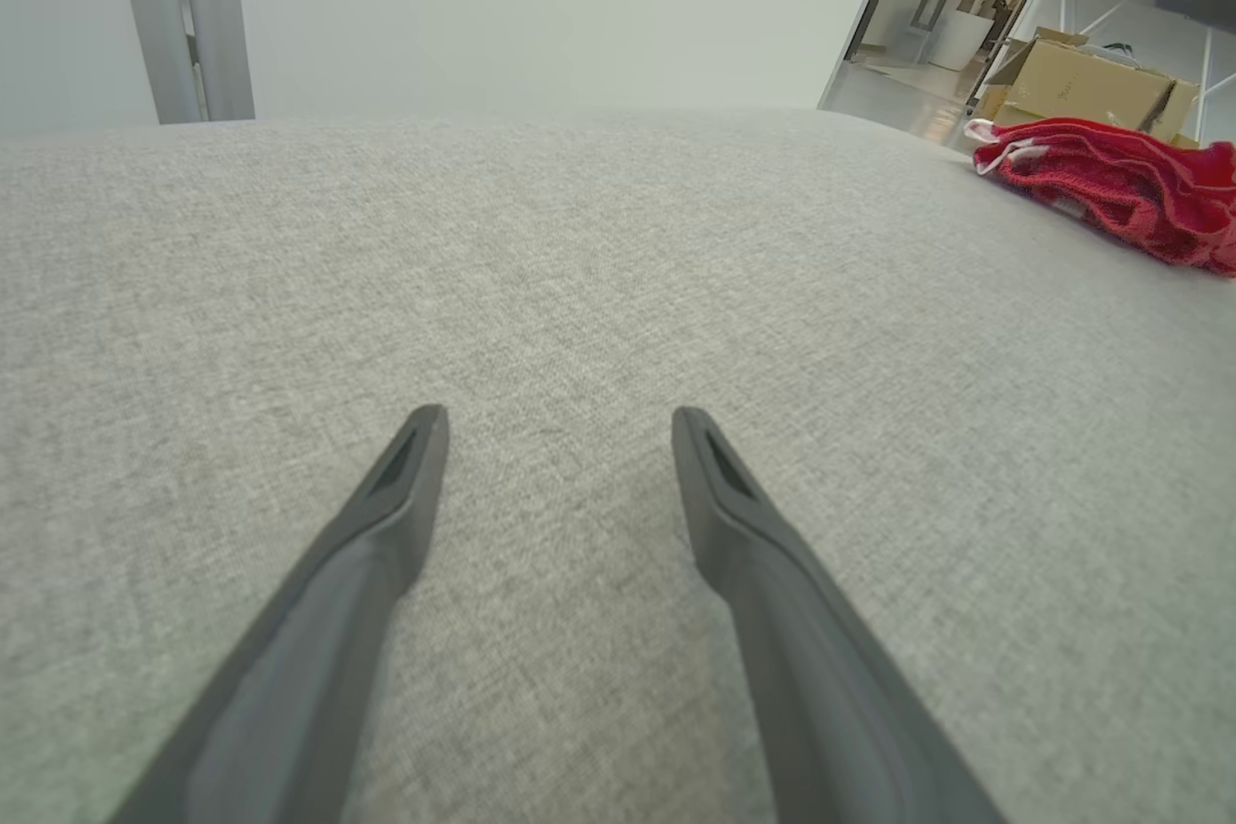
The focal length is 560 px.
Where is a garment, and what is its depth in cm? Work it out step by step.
Position in the image: (1126, 190)
Endpoints: (1109, 233), (1133, 130)
Apparent size = sqrt((1133 - 1109)^2 + (233 - 130)^2) = 106 px
Real size: about 5.8 cm
Distance = focal length * real size / apparent size = 560 * 5.8 / 106 = 30.6 cm
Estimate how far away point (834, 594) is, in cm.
6.9
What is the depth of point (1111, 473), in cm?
13.5
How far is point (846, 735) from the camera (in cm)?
5.5
